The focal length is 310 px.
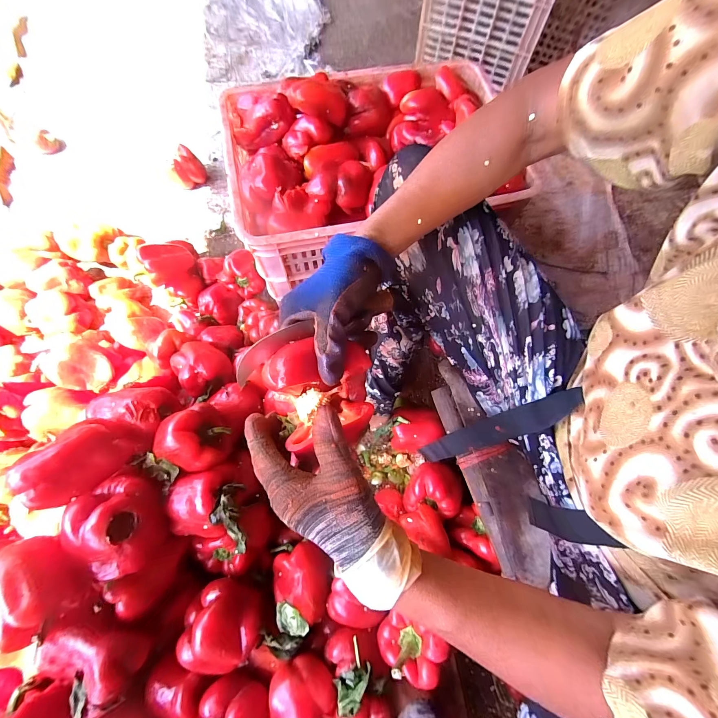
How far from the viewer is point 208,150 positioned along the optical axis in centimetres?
93.1

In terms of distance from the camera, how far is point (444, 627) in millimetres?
217

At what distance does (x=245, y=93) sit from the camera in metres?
0.56

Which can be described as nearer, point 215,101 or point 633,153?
point 633,153

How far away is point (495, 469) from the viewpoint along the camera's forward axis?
1.406ft

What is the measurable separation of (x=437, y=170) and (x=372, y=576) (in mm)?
335

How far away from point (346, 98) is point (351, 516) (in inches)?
25.28

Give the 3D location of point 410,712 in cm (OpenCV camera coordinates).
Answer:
(6.7, 45.9, 40.4)

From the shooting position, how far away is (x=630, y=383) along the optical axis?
0.807 feet

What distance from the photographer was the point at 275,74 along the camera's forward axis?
1055mm

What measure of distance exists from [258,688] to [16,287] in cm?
92.6

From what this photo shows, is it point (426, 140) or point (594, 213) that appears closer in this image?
point (426, 140)

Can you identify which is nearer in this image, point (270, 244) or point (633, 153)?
point (633, 153)

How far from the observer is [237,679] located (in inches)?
16.37

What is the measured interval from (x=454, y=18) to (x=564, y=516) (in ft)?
3.59

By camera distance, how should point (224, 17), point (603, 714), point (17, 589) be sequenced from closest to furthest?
point (603, 714)
point (17, 589)
point (224, 17)

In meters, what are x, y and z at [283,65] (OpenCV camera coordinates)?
(-0.255, -0.992, 1.051)

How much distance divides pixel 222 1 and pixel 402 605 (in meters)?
1.83

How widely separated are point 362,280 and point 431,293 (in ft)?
0.45

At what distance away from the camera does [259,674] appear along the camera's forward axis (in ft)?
1.42

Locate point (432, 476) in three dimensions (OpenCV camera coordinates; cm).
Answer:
(12.4, 19.9, 52.7)

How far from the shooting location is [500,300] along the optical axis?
0.35 meters

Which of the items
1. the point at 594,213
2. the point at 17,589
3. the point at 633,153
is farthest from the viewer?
the point at 594,213
